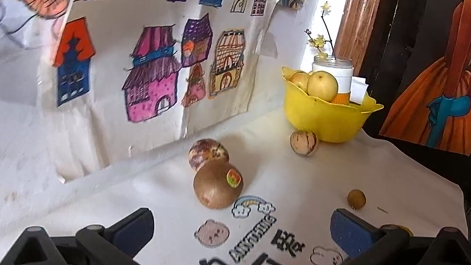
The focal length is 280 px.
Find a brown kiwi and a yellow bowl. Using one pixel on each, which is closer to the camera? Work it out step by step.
Brown kiwi: pixel (217, 182), depth ≈ 30.4 cm
Yellow bowl: pixel (333, 123), depth ≈ 48.7 cm
Compare the depths: 30.4 < 48.7
Answer: brown kiwi
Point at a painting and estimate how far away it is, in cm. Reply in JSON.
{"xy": [456, 70], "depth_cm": 76.3}
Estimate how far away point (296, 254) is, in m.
0.289
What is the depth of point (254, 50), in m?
0.454
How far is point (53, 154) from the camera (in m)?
0.221
